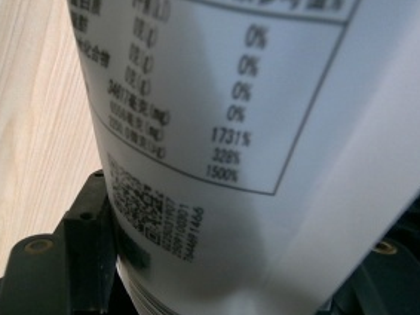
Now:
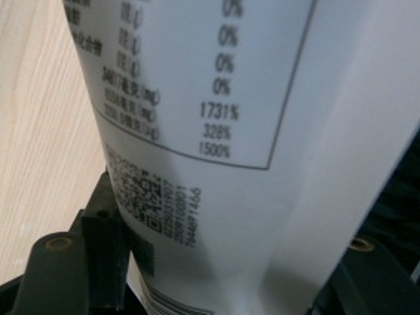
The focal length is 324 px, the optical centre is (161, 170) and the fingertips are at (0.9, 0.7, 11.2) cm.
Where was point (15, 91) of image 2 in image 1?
[31, 101]
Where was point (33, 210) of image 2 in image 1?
[51, 219]
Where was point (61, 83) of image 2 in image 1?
[75, 91]
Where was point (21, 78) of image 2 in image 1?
[37, 88]
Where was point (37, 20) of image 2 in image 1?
[51, 29]
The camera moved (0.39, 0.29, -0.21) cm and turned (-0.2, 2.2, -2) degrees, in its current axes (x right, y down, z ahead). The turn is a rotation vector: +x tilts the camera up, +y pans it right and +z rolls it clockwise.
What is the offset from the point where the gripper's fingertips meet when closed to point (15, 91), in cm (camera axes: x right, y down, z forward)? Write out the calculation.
Match in image 1: (31, 101)
Lens distortion: small
Without the rotation = (31, 101) rotated by (0.2, -2.2, 2) degrees = (19, 94)
Disparity in x = 19 − 15 = 4 px, too small to triangulate
Estimated depth ≈ 22.2 cm
Right of the camera = (x − centre x) × depth / focal length = (15 − 161) × 22.2 / 324 = -10.0 cm
Down from the camera = (y − centre y) × depth / focal length = (91 − 170) × 22.2 / 324 = -5.4 cm
Offset = (right, down, depth) − fingertips = (-10.0, -5.4, 22.2) − (0.9, 0.7, 11.2) = (-10.9, -6.1, 11.0) cm
If I closed now, would that point be between the fingertips? no
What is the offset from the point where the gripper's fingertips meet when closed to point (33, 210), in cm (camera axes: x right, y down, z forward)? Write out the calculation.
Match in image 1: (51, 219)
Lens distortion: small
Without the rotation = (51, 219) rotated by (0.2, -2.2, 2) degrees = (35, 214)
Disparity in y = 214 − 210 = 4 px, too small to triangulate
Estimated depth ≈ 31.5 cm
Right of the camera = (x − centre x) × depth / focal length = (33 − 161) × 31.5 / 324 = -12.4 cm
Down from the camera = (y − centre y) × depth / focal length = (210 − 170) × 31.5 / 324 = 3.9 cm
Offset = (right, down, depth) − fingertips = (-12.4, 3.9, 31.5) − (0.9, 0.7, 11.2) = (-13.3, 3.2, 20.3) cm
If I closed now, would that point be between the fingertips? no
